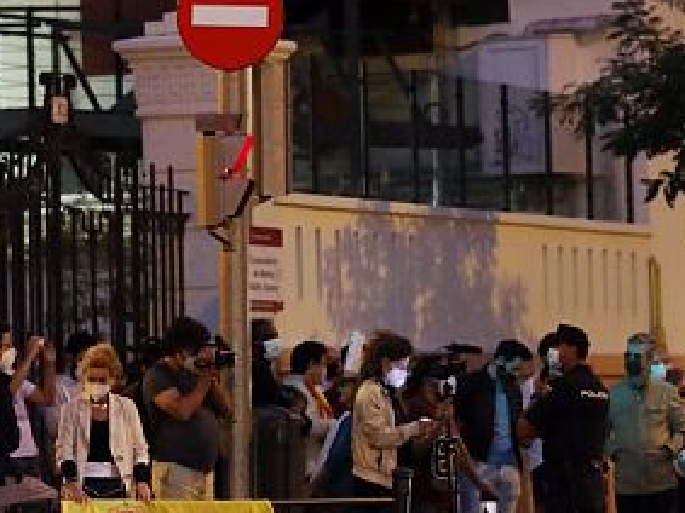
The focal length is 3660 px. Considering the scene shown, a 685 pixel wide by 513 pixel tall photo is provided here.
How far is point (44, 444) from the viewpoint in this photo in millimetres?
21575

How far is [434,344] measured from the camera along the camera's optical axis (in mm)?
29230

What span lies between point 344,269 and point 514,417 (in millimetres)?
4631

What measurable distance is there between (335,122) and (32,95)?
2.61 metres

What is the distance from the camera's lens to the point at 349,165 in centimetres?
2910

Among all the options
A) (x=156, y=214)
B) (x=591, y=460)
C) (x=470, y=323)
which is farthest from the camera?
(x=470, y=323)

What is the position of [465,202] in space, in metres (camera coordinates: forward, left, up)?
(31.37, -1.06, 0.47)

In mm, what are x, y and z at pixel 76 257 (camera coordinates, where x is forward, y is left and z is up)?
(24087, 1753, -8)

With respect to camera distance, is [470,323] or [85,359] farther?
[470,323]

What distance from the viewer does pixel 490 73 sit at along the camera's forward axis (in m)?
33.1

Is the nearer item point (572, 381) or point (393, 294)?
point (572, 381)

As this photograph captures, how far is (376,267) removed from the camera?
92.8 ft

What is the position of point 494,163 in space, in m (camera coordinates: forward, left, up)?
(31.97, -1.33, 0.81)

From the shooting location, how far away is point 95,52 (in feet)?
108

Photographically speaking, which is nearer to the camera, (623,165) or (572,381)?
(572,381)

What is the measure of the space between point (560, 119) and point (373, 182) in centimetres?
225

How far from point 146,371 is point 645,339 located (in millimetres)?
3954

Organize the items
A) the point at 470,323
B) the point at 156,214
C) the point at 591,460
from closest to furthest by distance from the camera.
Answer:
the point at 591,460 → the point at 156,214 → the point at 470,323

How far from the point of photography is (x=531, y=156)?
32.3m

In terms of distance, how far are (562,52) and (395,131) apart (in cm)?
293

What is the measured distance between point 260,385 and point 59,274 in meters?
2.82

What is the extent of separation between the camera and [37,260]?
23.8 meters

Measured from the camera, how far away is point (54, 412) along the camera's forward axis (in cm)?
2153
